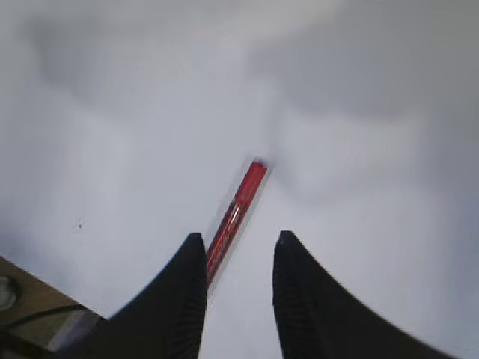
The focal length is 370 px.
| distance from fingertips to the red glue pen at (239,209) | 164 mm |
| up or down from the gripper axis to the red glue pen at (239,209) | down |
